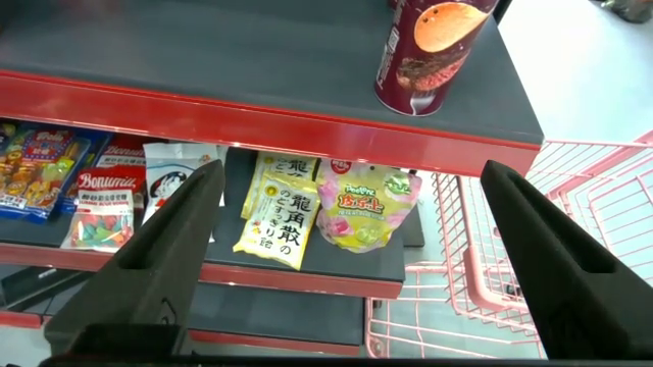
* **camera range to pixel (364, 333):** 96.0cm
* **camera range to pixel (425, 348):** 101.7cm
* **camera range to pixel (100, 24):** 32.6cm
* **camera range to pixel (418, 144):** 30.7cm
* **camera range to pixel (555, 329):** 8.3cm
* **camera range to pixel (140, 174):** 66.3cm
